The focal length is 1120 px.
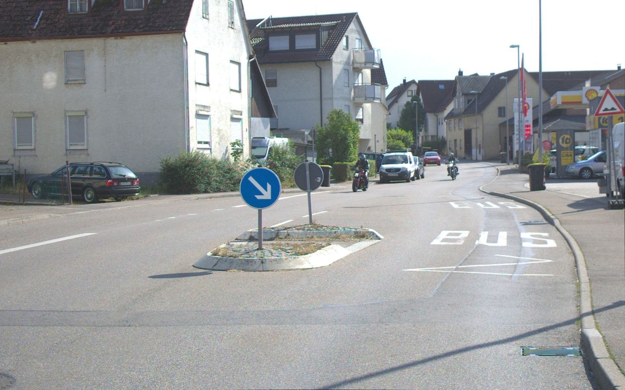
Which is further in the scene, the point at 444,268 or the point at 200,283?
the point at 444,268

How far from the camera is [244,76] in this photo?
5354 cm

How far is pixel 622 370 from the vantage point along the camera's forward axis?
774 centimetres

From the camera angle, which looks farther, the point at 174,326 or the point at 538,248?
the point at 538,248

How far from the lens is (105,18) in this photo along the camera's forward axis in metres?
47.6

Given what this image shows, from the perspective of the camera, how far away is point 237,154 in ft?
171

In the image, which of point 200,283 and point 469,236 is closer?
point 200,283

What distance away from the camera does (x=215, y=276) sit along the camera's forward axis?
48.9 ft

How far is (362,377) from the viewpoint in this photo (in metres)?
8.02

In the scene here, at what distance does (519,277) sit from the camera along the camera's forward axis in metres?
15.1

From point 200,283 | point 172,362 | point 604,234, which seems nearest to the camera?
point 172,362

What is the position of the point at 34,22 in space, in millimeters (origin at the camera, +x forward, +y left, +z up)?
(48020, 11885, 7215)

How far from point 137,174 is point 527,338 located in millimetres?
32396

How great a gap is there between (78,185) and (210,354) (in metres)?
33.4

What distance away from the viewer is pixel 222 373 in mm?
8172

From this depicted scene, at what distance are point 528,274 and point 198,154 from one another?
30.6 metres

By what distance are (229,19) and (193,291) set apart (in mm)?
38896

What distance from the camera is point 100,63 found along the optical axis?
47.2 metres

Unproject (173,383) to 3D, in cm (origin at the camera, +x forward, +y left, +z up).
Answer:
(786, 96, -135)

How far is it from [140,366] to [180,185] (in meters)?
36.0

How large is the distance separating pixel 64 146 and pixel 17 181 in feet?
8.38

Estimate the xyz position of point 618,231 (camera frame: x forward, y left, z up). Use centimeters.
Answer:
(2299, -636, -83)

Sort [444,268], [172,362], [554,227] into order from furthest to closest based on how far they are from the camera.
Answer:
[554,227]
[444,268]
[172,362]
